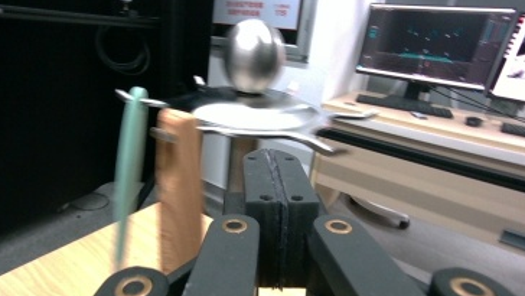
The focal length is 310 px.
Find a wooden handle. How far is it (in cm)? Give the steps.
Position in the image: (178, 159)
Edges: (158, 190), (202, 189)
Apparent span = sqrt((202 - 158)**2 + (190 - 189)**2) = 44 px
Physical span ~ 1.9 cm
Distance from the camera = focal length * physical span / apparent span = 310 * 1.9 / 44 = 13.4 cm
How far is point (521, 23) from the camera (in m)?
1.29
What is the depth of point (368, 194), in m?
1.50
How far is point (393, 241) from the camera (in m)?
1.73
